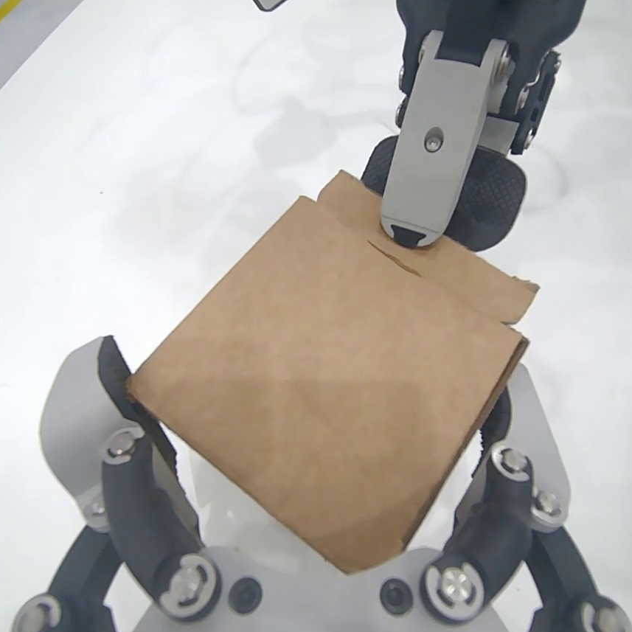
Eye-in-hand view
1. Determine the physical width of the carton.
Just about 0.085 metres.
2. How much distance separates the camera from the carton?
0.096 metres, roughly.
